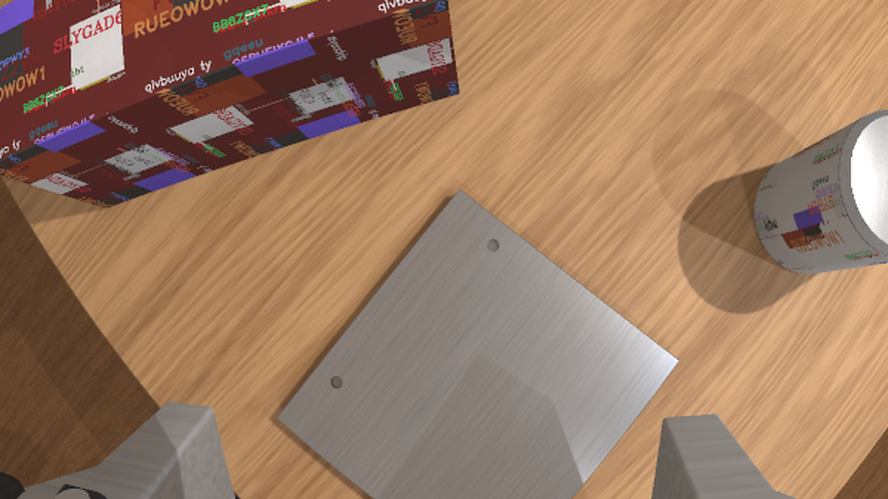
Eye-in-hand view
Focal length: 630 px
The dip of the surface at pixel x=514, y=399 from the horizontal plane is 0 degrees.
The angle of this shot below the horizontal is 83 degrees.
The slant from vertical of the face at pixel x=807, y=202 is 0 degrees.
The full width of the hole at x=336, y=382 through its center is 0.3 inches.
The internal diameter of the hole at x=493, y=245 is 0.3 inches.
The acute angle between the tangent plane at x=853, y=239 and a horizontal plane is 89 degrees.
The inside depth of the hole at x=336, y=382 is 0.2 inches.
